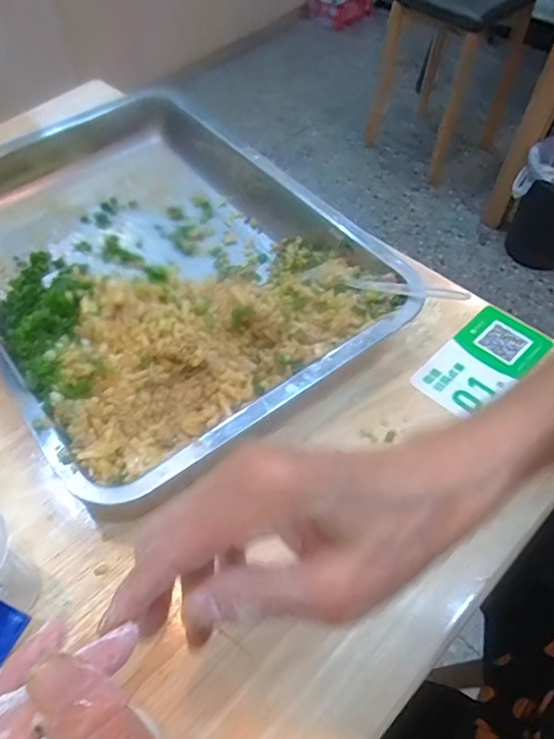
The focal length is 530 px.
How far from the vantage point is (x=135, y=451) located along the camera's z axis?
34.3 centimetres

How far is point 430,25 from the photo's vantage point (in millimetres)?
1826

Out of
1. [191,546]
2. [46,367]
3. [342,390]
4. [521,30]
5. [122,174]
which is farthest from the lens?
[521,30]

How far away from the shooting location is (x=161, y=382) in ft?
1.232

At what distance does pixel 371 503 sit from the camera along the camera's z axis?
19.5 centimetres

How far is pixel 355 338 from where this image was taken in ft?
1.226

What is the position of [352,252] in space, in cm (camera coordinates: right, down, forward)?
(6.0, -9.2, 43.6)

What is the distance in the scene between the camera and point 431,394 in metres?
0.401

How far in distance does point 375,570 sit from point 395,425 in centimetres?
20.6

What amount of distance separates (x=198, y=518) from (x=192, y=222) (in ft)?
1.235

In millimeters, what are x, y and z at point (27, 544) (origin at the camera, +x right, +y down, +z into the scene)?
(-162, 114, 326)

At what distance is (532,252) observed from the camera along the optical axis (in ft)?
5.160

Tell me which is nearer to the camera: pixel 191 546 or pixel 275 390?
pixel 191 546

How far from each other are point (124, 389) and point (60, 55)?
5.449 feet

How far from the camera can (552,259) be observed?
155.2cm

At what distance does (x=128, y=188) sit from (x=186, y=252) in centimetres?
11.0

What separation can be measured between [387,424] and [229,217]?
254 mm

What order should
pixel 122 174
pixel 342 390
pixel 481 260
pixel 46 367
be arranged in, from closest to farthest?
pixel 46 367
pixel 342 390
pixel 122 174
pixel 481 260

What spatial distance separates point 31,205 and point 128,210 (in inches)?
3.98

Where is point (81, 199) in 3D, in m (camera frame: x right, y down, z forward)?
(-0.195, -0.168, 0.531)

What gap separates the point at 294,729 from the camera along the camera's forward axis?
0.879 feet

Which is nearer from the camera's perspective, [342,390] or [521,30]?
[342,390]

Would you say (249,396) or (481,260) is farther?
(481,260)
